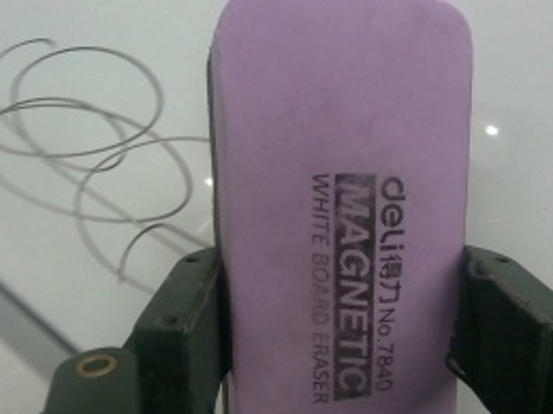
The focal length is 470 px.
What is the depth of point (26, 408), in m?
0.174
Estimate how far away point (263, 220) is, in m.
0.084
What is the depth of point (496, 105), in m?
0.129
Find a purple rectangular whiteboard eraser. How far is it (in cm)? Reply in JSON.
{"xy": [340, 75], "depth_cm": 8.0}
